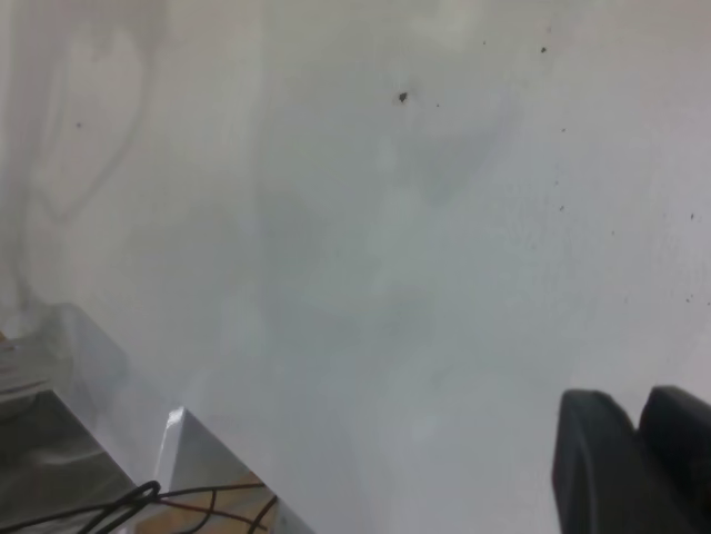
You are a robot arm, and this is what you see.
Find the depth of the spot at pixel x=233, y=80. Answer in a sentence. The spot at pixel x=233, y=80 sits about 14.6 inches away.
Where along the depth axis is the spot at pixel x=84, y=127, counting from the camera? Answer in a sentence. I'd estimate 18.6 inches.
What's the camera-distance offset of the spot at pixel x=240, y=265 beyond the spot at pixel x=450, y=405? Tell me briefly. Estimated 3.2 inches.
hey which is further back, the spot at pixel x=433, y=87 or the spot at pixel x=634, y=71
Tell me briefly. The spot at pixel x=433, y=87, by depth.
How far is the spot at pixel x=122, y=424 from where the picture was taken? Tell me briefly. About 19.5 inches from the camera.
